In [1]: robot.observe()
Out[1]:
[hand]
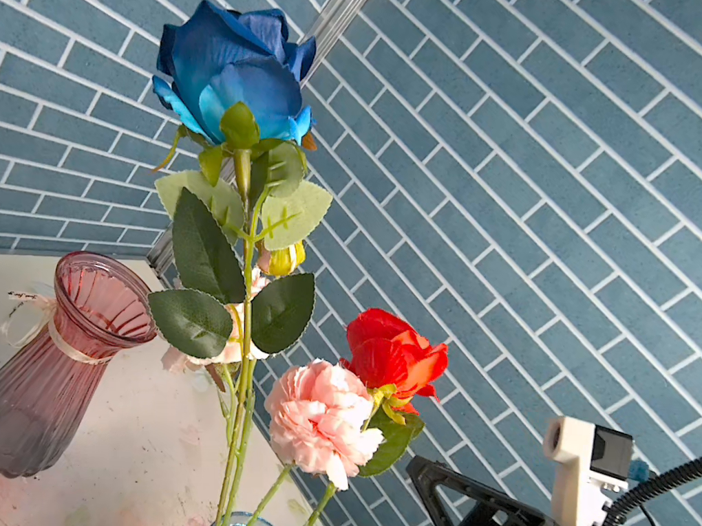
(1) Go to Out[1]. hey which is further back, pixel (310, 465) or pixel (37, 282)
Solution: pixel (37, 282)
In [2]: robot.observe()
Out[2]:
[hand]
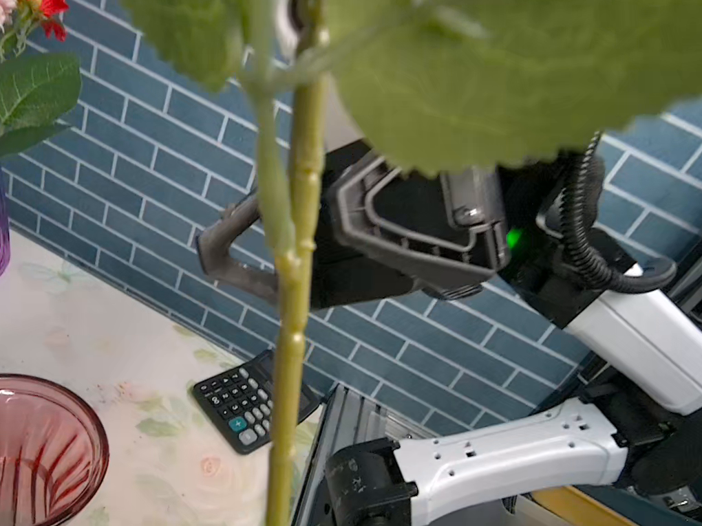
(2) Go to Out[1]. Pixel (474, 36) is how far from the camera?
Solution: About 29.4 inches from the camera.
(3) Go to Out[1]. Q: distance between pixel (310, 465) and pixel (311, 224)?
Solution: About 5.9 inches apart.
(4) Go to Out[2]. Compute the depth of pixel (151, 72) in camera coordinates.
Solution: Pixel (151, 72) sits about 26.4 inches away.
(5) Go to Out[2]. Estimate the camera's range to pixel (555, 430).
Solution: Close to 16.8 inches.
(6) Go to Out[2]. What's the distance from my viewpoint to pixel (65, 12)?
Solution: It's 26.0 inches away.
